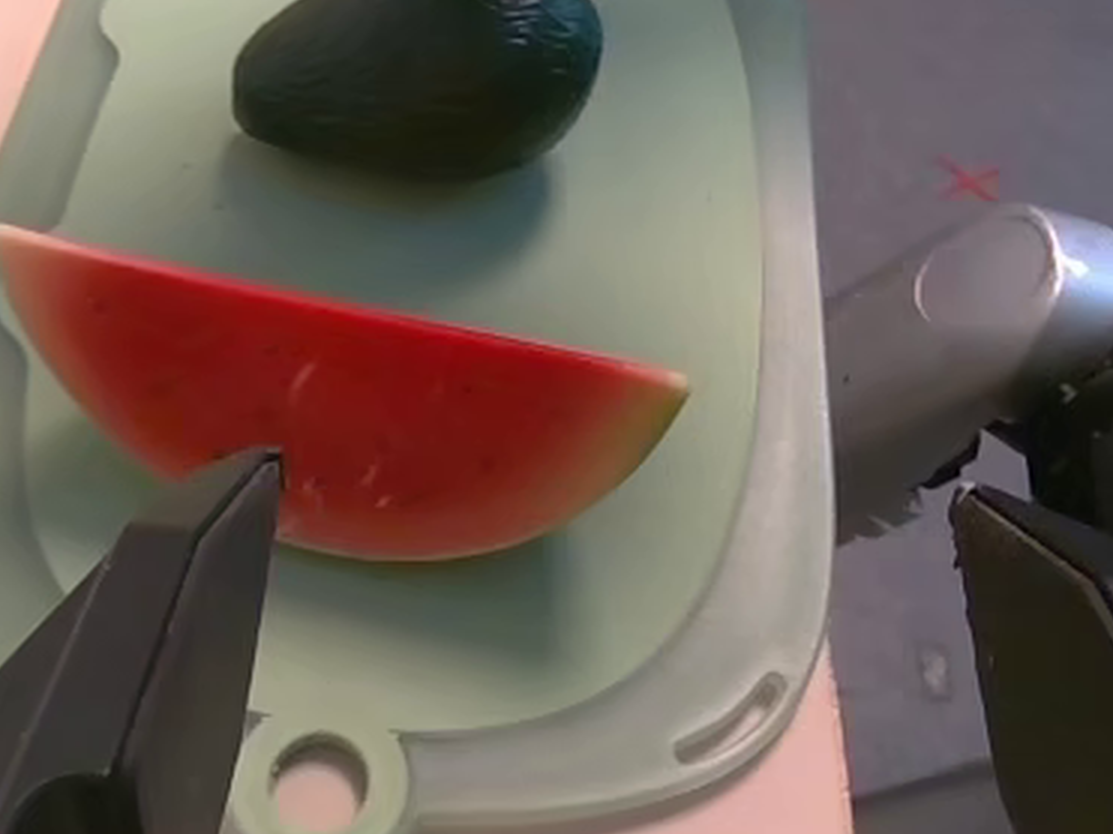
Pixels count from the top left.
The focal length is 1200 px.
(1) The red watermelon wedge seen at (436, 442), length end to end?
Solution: My estimate is 10.0 cm.
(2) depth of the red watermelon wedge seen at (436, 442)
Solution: The camera is 19.9 cm from the red watermelon wedge seen at (436, 442).
